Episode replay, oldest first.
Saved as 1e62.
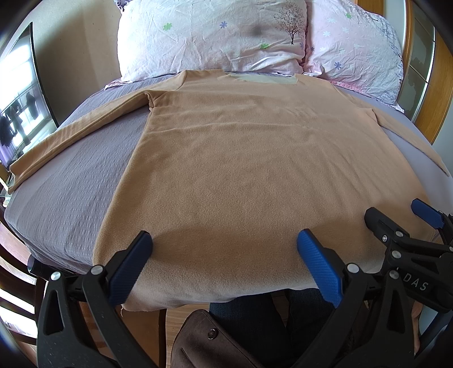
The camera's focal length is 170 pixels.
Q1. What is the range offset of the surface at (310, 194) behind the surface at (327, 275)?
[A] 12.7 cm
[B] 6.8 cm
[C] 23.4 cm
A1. [B]

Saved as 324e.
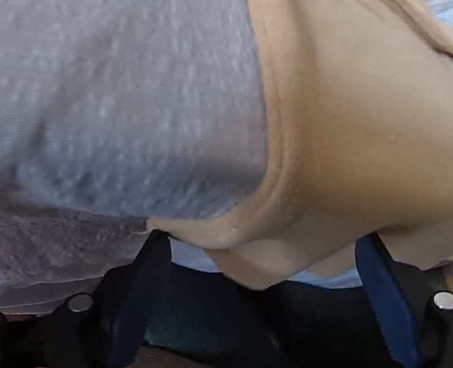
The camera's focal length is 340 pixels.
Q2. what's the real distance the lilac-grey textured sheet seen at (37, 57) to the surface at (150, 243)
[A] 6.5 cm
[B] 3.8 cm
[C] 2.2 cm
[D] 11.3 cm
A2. [A]

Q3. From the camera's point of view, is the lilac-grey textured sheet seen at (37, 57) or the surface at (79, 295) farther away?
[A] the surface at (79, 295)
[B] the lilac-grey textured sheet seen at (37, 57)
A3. [A]

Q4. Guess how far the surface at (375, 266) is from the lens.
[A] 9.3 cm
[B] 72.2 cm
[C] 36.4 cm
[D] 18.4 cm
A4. [A]

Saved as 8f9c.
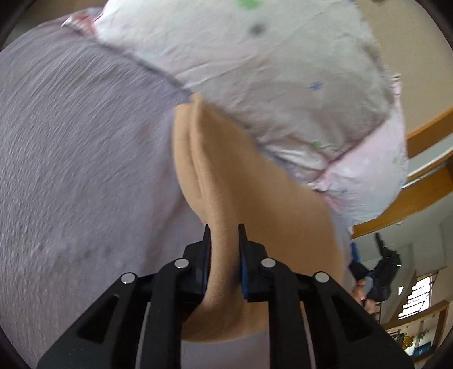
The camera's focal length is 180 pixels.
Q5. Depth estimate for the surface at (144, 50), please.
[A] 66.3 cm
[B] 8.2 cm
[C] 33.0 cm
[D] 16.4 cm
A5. [D]

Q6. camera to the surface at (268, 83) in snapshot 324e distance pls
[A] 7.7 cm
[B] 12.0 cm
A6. [A]

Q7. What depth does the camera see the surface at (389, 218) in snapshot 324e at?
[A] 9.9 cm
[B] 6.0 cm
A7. [A]

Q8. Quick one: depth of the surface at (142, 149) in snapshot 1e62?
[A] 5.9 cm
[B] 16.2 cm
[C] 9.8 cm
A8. [B]

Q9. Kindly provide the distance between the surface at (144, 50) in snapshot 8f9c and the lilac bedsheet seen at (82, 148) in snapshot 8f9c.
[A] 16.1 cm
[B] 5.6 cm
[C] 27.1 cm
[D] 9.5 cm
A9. [A]

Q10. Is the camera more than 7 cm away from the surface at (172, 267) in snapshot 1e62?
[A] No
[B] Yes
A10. [B]

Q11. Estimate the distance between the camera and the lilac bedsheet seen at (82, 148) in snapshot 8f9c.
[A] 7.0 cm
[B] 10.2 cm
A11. [B]

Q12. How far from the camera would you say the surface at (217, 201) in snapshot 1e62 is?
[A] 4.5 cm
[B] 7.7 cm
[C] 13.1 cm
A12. [C]

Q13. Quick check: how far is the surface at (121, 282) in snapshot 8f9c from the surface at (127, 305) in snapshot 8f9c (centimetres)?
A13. 1.4 cm

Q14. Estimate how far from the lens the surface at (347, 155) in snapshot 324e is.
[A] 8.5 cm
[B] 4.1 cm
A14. [A]

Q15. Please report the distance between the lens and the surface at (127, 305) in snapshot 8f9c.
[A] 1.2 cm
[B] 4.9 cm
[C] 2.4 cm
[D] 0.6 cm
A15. [B]

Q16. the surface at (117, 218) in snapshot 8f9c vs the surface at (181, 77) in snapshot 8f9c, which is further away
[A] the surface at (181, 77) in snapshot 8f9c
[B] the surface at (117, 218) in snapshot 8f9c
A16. [A]

